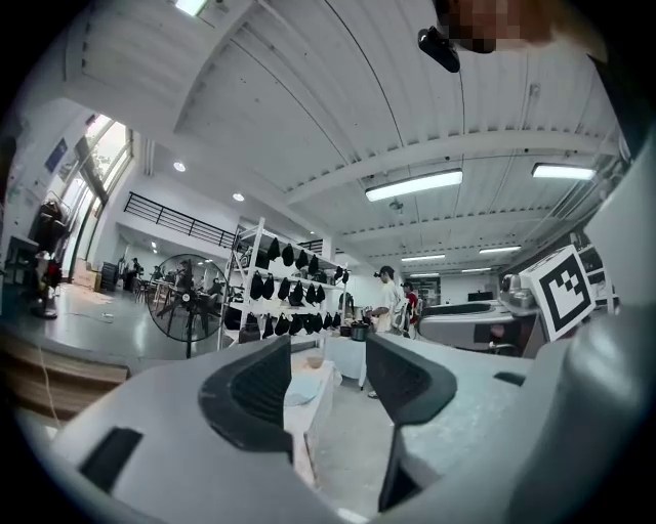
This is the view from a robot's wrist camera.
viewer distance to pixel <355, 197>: 2.56m
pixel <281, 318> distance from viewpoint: 1.68m
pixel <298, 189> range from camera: 2.40m
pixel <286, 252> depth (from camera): 1.85m
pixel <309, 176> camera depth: 2.20m
